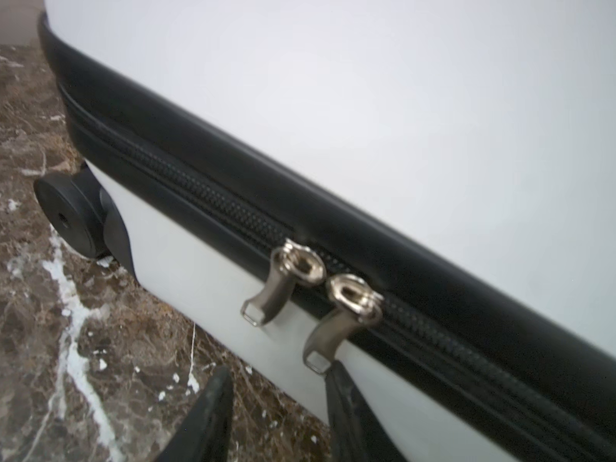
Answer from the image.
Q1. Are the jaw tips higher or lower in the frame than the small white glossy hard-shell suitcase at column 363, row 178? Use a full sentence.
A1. In the frame, the jaw tips appear lower than the small white glossy hard-shell suitcase at column 363, row 178.

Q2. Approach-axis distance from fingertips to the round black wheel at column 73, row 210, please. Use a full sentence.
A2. To be level with the round black wheel at column 73, row 210, the gripper must still advance 8.3 cm.

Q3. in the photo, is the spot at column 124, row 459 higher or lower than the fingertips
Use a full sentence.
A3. In the photo, the spot at column 124, row 459 appears lower than the fingertips.

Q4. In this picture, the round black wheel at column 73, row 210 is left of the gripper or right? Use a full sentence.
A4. The side of the gripper that the round black wheel at column 73, row 210 is on is the left.

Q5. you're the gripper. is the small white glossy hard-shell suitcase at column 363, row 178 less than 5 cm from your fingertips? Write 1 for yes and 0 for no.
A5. 0

